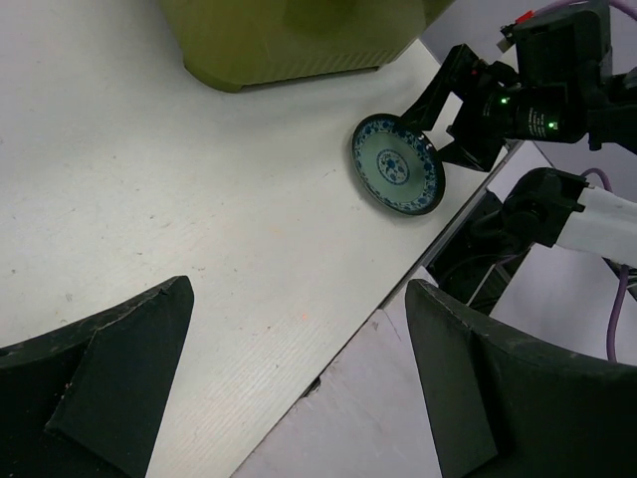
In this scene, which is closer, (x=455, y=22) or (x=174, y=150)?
(x=174, y=150)

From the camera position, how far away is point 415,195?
0.529 m

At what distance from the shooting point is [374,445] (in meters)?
0.396

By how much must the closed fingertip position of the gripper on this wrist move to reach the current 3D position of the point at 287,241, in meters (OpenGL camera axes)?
(-0.021, 0.018, -0.277)

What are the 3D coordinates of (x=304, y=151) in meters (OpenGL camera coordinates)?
(-0.008, 0.111, -0.476)

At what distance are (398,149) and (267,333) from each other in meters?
0.317

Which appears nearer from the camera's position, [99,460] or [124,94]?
[99,460]

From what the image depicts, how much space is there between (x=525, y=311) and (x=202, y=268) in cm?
46.3

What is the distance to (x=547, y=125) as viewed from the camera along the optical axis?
380 millimetres

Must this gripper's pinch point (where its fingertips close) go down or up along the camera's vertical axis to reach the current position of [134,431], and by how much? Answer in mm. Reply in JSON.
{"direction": "down", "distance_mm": 34}

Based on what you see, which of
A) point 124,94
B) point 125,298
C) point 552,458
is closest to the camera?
point 552,458

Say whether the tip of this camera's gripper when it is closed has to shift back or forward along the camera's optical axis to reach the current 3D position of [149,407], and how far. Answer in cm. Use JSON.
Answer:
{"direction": "back", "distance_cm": 3.6}

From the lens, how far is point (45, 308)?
1.017 ft

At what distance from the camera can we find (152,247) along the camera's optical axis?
0.362 metres

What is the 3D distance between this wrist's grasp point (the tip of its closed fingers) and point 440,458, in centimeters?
7.3

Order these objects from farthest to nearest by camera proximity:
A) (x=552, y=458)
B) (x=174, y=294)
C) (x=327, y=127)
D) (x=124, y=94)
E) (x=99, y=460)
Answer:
1. (x=327, y=127)
2. (x=124, y=94)
3. (x=174, y=294)
4. (x=99, y=460)
5. (x=552, y=458)

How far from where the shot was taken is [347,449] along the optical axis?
382 millimetres

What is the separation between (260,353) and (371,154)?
29.4 cm

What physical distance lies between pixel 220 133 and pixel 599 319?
66.1cm

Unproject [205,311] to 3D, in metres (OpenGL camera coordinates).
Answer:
(-0.098, -0.064, -0.365)

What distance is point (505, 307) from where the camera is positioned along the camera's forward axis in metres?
0.550

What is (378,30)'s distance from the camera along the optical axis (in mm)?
456

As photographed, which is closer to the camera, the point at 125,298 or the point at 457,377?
the point at 457,377

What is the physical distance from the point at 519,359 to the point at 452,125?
43.9 centimetres

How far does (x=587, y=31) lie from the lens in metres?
0.324

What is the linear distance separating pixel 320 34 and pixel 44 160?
29.3 cm

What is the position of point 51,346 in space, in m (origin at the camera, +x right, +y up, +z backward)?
(-0.055, -0.022, -0.082)
